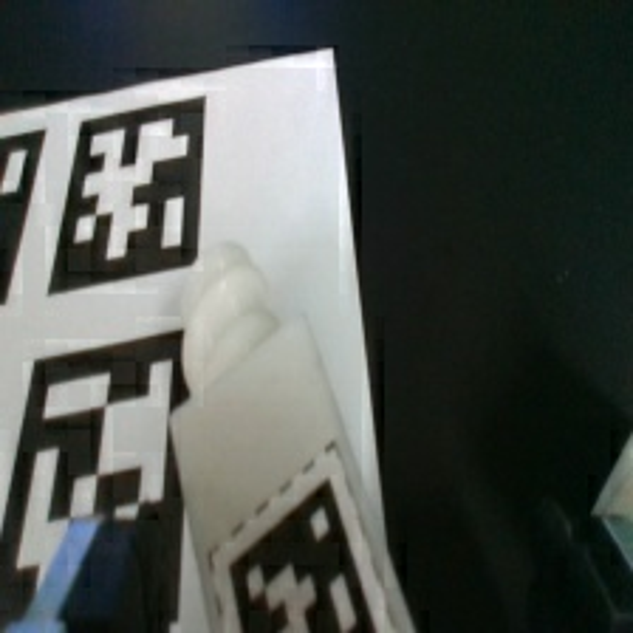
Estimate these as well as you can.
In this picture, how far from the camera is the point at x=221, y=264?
109 mm.
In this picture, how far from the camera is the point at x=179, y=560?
110 mm.
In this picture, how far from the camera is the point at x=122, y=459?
120 mm.
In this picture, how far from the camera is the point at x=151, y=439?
122 mm.
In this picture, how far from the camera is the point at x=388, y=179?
150 mm.
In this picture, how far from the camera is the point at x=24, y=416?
127 mm.
